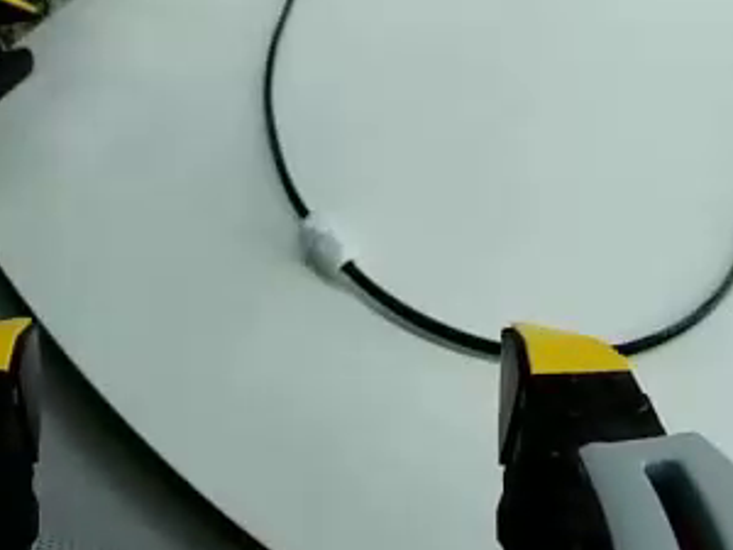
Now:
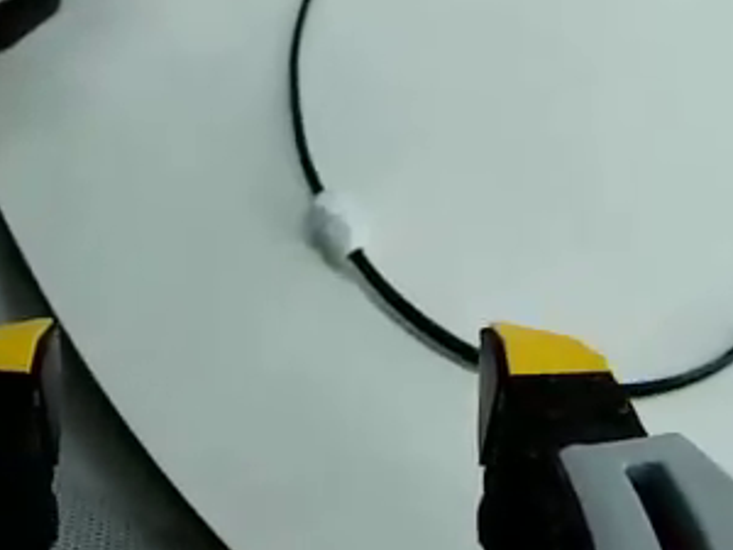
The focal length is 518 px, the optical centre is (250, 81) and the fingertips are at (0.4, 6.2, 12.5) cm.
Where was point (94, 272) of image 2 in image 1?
[95, 314]
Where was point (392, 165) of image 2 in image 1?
[370, 185]
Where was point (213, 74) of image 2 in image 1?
[193, 119]
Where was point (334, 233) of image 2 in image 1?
[326, 250]
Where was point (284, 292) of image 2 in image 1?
[280, 309]
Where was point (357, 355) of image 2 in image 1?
[360, 357]
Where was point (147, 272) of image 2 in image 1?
[149, 306]
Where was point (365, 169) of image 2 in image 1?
[344, 191]
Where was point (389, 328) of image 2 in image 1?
[388, 330]
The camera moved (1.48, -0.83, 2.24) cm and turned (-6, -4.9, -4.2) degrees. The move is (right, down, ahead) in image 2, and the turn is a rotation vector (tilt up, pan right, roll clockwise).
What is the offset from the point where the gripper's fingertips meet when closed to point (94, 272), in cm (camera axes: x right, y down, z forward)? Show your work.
Same point in image 1: (95, 314)
Lens distortion: too large to triangulate
Estimated depth ≈ 25.9 cm
Right of the camera ≈ -8.5 cm
Down from the camera ≈ 10.4 cm
From the fingertips = (right, down, depth) - fingertips = (-8.5, 10.4, 25.9) - (0.4, 6.2, 12.5) = (-8.9, 4.2, 13.4) cm
Is that point where the fingertips would close? no
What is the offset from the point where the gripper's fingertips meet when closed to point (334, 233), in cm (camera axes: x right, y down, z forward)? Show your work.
Same point in image 1: (326, 250)
Lens distortion: small
With the camera's turn undone = (326, 250) rotated by (6, 4.9, 4.2) degrees = (359, 200)
Parallax in y = 200 - 233 = -33 px
Pixels from centre = 200 - 81 = 119 px
Depth = (focal length × move down - pixels from centre × move ahead) / parallax = (518 × (-0.83) - 119 × 2.24) / (-33) = (-429.94 - 266.56) / (-33) = -696.5 / (-33) = 21.1 cm
Right of the camera ≈ 3.5 cm
Down from the camera ≈ 6.5 cm
From the fingertips = (right, down, depth) - fingertips = (3.5, 6.5, 21.1) - (0.4, 6.2, 12.5) = (3.1, 0.3, 8.6) cm
Is that point where the fingertips would close? no
